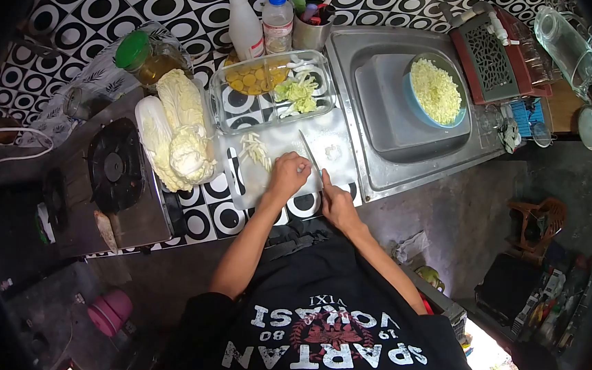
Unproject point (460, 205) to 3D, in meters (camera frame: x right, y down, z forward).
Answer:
(1.396, 0.189, 1.396)

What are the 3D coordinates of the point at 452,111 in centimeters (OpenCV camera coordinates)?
(41.6, -19.5, 42.8)

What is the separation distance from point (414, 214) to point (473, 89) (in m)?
1.070

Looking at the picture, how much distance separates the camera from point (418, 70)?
418 millimetres

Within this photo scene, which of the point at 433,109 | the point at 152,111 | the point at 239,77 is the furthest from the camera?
the point at 239,77

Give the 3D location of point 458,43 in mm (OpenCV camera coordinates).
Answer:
(578, -504, 455)

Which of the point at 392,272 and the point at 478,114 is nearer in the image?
the point at 392,272

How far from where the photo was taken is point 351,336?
21.1cm

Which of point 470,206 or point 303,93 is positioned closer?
point 303,93

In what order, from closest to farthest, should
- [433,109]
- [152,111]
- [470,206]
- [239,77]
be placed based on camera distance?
[152,111] → [433,109] → [239,77] → [470,206]

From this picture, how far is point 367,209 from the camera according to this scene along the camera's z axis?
1.428m

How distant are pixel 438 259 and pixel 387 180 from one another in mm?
1543

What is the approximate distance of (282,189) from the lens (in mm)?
448

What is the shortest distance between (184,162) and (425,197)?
1.547m

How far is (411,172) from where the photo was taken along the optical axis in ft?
1.778

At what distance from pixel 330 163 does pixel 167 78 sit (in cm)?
43.8

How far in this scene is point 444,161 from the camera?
0.542m

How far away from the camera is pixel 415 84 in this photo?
419mm

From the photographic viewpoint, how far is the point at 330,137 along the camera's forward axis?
0.522 meters

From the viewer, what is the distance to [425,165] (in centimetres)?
54.5

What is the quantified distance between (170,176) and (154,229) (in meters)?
0.147

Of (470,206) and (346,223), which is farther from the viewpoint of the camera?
(470,206)

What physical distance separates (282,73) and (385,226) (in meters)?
1.273
